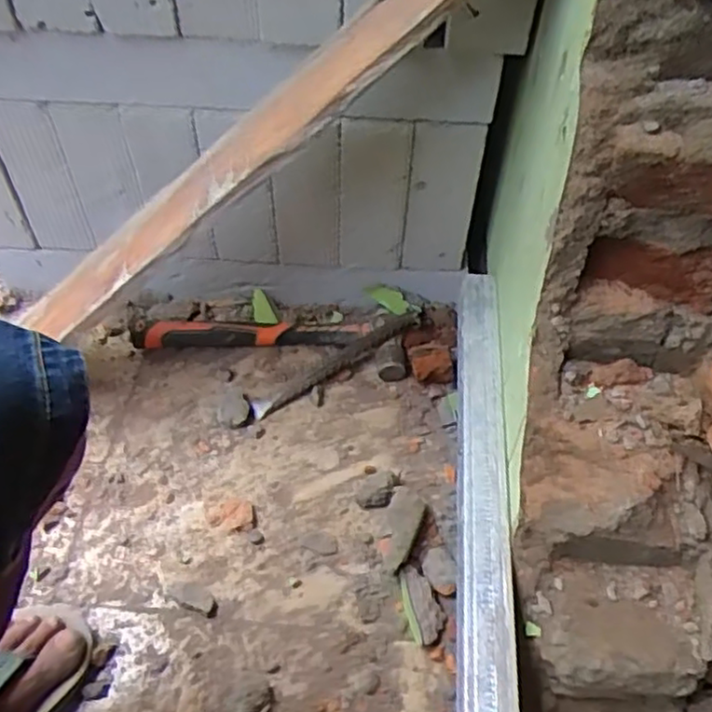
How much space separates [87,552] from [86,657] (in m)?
0.110

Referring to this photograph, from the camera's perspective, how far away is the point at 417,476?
28.90 inches

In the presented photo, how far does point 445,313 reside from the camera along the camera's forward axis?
2.753 feet

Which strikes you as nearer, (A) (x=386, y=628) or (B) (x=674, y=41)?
(B) (x=674, y=41)

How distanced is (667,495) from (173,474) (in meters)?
0.476

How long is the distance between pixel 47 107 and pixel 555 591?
2.094ft

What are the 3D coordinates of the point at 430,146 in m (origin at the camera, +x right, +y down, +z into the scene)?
(0.074, -0.210, 0.691)

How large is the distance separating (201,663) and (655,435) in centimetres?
42.8

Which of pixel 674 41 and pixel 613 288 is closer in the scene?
pixel 674 41

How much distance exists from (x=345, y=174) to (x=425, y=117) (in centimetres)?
9.9

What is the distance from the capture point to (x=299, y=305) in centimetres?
84.9

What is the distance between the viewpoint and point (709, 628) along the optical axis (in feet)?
1.552

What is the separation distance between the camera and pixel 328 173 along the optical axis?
27.69 inches

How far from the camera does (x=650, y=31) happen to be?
41.0cm

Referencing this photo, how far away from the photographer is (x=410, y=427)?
0.765m

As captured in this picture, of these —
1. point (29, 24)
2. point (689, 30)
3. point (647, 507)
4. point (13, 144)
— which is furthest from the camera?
point (13, 144)

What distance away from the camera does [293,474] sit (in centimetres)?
72.8

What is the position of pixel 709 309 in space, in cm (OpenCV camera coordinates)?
(25.2, -3.3, 49.1)

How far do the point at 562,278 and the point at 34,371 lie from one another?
0.342 m

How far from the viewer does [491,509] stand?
0.532 meters

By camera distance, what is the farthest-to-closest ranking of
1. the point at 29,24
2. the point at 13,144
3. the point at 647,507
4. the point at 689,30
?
1. the point at 13,144
2. the point at 29,24
3. the point at 647,507
4. the point at 689,30

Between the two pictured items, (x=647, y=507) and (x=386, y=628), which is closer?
(x=647, y=507)

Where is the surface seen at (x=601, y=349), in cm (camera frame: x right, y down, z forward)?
(18.3, -0.5, 51.4)
